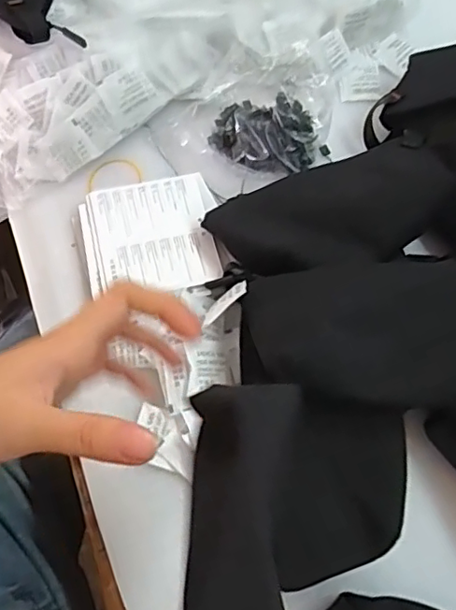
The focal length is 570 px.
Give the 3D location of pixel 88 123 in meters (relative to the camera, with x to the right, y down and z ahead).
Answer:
(-0.118, -0.153, 0.461)

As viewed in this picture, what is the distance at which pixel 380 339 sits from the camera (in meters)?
0.376

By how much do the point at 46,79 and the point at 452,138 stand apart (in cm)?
34.5

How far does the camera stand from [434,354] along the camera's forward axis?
377 mm

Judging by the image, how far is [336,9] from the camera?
1.763 feet

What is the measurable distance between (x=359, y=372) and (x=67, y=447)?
0.647 ft

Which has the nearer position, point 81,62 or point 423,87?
point 81,62

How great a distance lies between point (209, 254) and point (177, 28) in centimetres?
20.5

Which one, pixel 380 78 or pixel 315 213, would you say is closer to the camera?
pixel 315 213

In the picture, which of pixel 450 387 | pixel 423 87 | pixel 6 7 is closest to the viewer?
pixel 450 387

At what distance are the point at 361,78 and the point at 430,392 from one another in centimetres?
32.6

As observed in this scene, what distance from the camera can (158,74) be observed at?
1.645 feet

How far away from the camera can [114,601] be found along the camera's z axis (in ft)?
1.234

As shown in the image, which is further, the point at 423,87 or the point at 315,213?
the point at 423,87

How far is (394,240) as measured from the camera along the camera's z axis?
1.489 feet

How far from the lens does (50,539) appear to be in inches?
18.27

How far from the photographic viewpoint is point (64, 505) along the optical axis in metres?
0.465

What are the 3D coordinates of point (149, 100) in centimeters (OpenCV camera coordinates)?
(-6.9, -18.0, 48.1)

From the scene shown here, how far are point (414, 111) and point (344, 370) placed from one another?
0.845 ft

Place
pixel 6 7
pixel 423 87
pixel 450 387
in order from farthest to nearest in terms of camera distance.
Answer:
1. pixel 423 87
2. pixel 6 7
3. pixel 450 387

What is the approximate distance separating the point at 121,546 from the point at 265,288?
7.72 inches

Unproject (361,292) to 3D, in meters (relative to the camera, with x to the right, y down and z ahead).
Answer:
(0.086, -0.010, 0.383)

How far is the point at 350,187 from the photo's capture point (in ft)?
1.540
